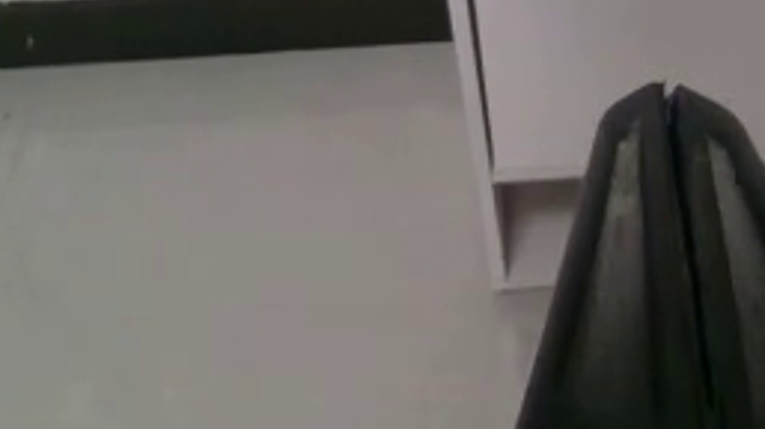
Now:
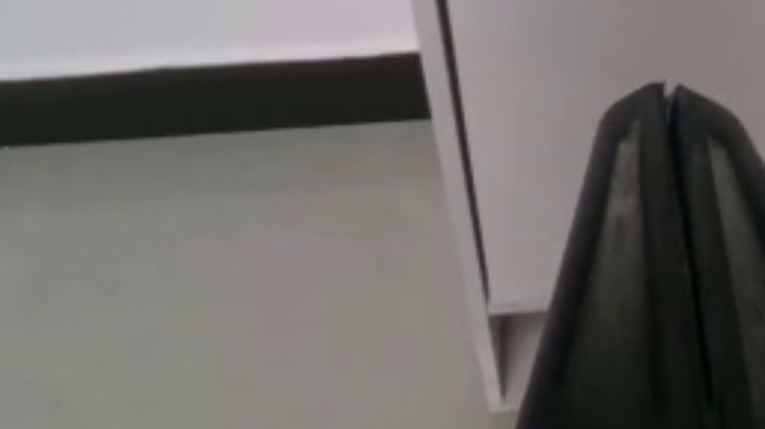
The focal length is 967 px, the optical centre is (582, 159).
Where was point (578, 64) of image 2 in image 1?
out of view
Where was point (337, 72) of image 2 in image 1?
out of view
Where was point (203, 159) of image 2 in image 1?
[231, 77]
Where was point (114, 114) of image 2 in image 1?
[149, 34]
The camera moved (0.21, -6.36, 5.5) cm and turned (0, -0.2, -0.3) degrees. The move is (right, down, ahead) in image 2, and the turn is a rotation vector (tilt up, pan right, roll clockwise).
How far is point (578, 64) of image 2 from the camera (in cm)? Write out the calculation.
Same point in image 1: out of view, so can't triangulate
Depth by eye: about 33.8 cm
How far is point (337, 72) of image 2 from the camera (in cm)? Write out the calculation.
Same point in image 1: out of view, so can't triangulate
Depth by eye: about 64.6 cm
